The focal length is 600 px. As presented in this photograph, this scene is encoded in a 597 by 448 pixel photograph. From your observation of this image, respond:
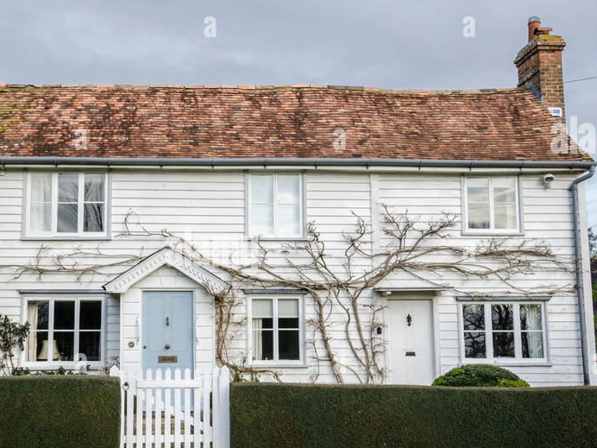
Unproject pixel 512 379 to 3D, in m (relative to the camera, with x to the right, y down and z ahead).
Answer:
(3.94, 2.92, 11.64)

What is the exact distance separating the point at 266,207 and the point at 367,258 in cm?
279

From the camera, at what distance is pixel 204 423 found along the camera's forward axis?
9237mm

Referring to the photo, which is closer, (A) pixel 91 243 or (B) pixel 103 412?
(B) pixel 103 412

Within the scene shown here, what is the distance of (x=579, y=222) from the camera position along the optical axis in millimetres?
16000

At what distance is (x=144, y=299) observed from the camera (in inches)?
527

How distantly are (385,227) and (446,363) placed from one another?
3.62 m

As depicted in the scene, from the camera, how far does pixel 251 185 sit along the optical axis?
595 inches

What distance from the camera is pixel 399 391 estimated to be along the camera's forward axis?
9.27 metres

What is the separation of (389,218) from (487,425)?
6921 millimetres

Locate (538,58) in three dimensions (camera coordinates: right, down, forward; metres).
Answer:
(6.58, -4.53, 18.67)

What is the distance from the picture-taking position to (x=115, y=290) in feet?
42.5

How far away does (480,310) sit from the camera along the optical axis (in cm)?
1550

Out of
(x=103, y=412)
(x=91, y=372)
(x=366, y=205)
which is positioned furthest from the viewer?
(x=366, y=205)

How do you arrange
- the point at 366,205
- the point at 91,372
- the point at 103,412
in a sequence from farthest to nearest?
the point at 366,205 > the point at 91,372 > the point at 103,412

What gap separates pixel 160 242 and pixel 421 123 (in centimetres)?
796

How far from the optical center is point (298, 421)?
891 cm

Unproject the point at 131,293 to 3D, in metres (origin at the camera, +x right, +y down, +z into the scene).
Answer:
(-3.80, 1.56, 13.29)

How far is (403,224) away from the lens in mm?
15558

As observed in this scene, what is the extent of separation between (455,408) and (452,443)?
0.52m

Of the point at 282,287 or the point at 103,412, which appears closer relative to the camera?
the point at 103,412

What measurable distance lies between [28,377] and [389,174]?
10281 mm

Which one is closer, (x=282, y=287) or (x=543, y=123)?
(x=282, y=287)
